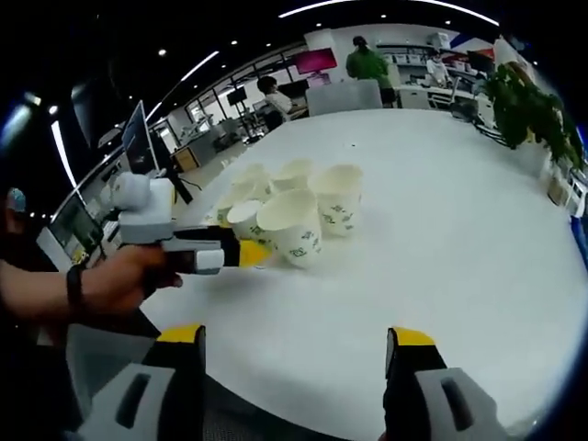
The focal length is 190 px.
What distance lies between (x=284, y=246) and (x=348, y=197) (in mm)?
94

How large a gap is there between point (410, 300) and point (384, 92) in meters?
2.323

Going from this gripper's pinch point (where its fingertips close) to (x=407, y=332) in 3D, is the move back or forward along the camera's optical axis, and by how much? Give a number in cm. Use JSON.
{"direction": "back", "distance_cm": 4.7}

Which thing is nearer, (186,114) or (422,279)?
(422,279)

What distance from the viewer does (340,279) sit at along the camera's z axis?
0.736 feet

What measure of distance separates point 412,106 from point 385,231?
2.528m

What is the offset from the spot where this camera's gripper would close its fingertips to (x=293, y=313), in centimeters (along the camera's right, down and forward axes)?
(-1.3, 3.4, 8.4)

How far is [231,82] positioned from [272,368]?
5400 millimetres

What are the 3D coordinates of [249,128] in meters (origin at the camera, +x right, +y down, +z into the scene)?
(-1.059, -2.511, 3.857)

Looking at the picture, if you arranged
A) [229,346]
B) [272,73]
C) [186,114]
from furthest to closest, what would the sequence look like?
1. [186,114]
2. [272,73]
3. [229,346]

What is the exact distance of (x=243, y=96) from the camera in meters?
2.916

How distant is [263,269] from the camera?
0.274 metres

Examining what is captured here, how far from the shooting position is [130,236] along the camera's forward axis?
14.6cm

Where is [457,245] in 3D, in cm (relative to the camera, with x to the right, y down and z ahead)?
(21.9, 1.2, 19.0)

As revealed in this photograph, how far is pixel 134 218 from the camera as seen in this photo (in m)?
0.146

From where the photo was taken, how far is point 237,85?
352.6 cm

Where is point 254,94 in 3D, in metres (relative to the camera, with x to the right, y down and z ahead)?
(-0.990, -3.430, 3.622)

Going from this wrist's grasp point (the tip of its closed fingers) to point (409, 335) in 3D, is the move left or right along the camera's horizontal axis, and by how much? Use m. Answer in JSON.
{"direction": "right", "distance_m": 0.047}

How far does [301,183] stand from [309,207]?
3.03 inches

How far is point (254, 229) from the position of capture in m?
0.245

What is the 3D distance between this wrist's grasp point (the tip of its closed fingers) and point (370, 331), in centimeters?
8.7

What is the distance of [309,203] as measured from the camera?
0.730 ft

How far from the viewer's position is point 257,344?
0.195 metres

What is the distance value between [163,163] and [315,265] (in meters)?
0.639

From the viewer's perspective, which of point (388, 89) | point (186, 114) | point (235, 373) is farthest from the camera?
point (186, 114)

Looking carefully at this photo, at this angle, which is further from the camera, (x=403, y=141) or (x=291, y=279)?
(x=403, y=141)

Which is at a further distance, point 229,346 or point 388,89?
point 388,89
